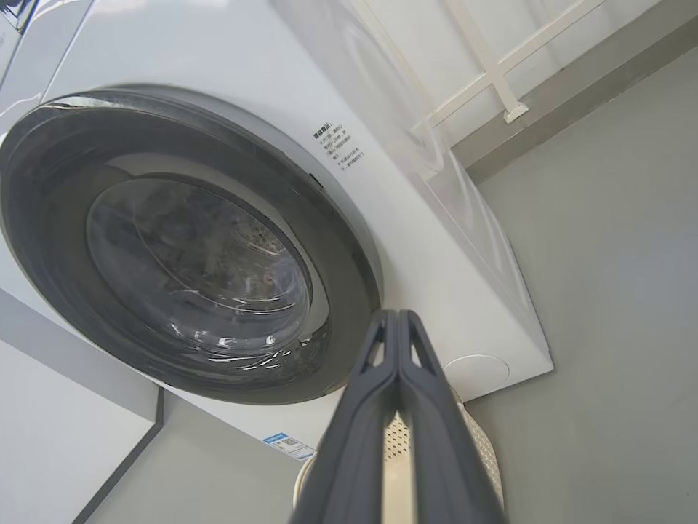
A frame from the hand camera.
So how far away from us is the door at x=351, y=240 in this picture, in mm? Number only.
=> 361
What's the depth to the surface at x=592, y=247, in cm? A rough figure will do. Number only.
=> 63
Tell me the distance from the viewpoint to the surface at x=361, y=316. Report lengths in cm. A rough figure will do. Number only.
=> 41
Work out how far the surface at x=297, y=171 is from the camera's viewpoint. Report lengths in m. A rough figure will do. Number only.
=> 0.33
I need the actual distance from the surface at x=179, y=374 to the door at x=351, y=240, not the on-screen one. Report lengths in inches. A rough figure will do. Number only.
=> 15
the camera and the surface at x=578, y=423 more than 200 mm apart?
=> yep
